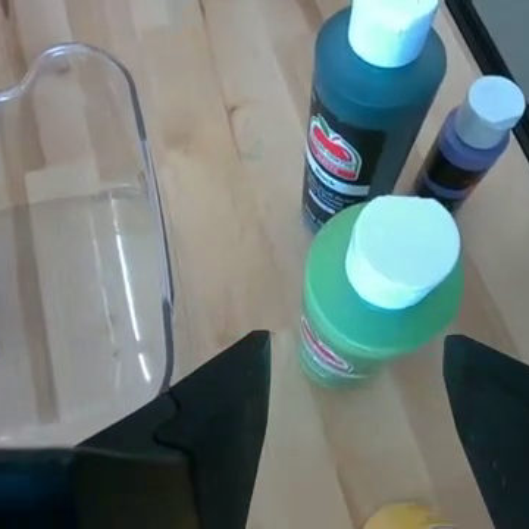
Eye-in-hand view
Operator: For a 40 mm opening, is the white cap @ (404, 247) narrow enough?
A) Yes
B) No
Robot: A) Yes
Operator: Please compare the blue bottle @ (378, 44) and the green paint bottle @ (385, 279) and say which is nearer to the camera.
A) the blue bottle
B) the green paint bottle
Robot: B) the green paint bottle
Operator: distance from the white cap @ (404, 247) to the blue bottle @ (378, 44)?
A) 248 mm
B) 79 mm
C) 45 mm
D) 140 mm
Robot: B) 79 mm
